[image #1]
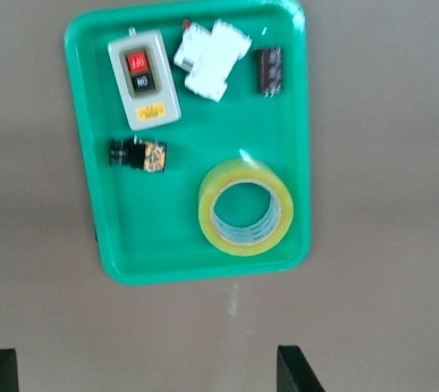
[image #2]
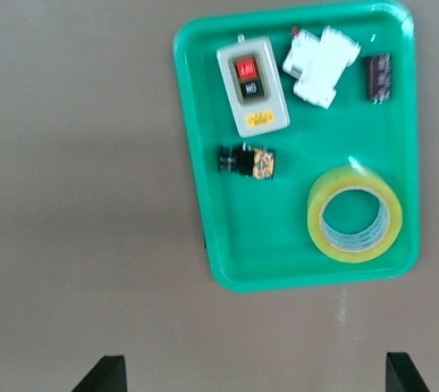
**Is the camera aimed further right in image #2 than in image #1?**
no

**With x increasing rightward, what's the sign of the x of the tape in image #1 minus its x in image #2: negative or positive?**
negative

